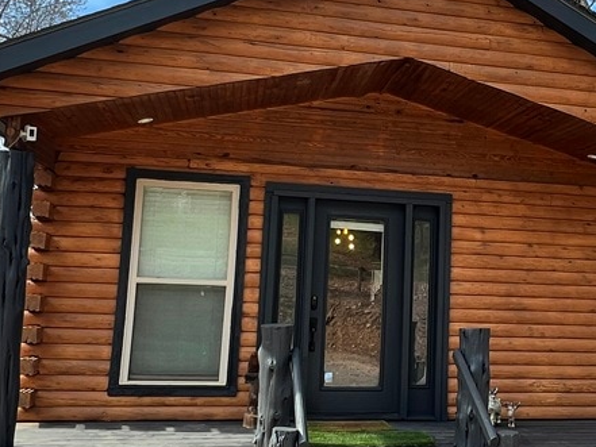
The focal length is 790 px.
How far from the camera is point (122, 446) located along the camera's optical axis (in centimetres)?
634

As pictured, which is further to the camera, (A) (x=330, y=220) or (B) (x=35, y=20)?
(B) (x=35, y=20)

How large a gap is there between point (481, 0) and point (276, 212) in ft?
9.21

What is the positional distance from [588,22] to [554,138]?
5.29ft

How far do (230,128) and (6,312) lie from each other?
2.78m

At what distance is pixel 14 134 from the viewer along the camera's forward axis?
21.3ft

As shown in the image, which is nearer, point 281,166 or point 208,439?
point 208,439

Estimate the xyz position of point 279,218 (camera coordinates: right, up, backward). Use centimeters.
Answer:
(-16, 6, -778)

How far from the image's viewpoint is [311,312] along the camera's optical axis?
7782 millimetres

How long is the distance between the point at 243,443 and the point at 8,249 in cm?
230

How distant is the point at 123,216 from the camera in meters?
7.68

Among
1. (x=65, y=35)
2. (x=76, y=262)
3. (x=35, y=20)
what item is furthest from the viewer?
(x=35, y=20)

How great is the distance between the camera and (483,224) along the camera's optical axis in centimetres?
801

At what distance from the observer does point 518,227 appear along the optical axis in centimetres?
805

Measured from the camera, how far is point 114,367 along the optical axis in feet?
24.8

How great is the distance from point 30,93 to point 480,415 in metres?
4.18

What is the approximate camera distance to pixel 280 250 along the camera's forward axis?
7785 mm

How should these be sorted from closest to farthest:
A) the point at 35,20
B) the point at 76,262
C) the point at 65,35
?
the point at 65,35 → the point at 76,262 → the point at 35,20

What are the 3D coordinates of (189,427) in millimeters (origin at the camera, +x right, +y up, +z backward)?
(-916, -1793, -7256)

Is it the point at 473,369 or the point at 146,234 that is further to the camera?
the point at 146,234

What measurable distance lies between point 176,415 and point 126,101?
2.91m

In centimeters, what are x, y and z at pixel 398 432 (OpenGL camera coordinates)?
(89, -183, -692)

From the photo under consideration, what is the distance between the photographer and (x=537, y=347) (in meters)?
7.94
